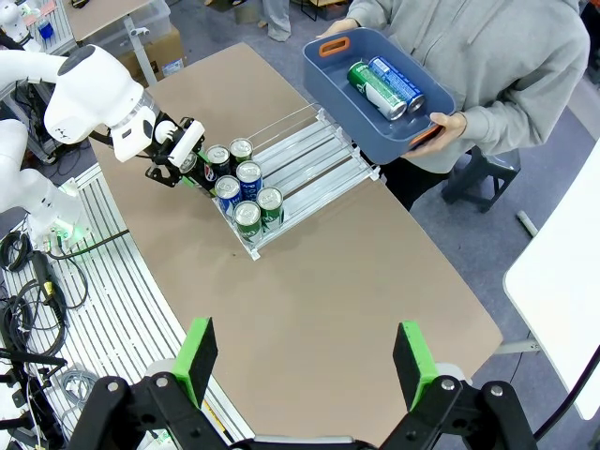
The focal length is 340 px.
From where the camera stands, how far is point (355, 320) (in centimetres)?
71.9

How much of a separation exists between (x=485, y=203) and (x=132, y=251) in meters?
1.822

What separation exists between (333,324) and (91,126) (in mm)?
610

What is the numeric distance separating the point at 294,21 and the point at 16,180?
2.352 meters

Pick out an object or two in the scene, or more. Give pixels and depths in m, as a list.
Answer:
- green can (374,89): 0.620 m

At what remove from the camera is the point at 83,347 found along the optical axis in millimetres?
781

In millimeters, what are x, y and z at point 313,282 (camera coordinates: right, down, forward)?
(32, 110, 744)

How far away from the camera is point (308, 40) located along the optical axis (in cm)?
220.4

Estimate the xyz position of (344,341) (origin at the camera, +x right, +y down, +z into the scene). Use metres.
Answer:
(0.098, 0.235, 0.702)

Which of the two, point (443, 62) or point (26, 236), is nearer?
point (443, 62)

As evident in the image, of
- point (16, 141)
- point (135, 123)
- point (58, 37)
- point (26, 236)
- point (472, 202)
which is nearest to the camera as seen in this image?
point (135, 123)

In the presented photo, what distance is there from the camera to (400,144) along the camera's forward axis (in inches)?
21.75

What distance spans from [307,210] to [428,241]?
1.007ft

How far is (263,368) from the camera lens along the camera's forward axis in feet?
2.222

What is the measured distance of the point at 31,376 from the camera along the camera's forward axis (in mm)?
723

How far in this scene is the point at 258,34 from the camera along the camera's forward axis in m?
2.213

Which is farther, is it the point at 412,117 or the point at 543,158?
the point at 543,158

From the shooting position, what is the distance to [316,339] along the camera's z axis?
0.702 metres
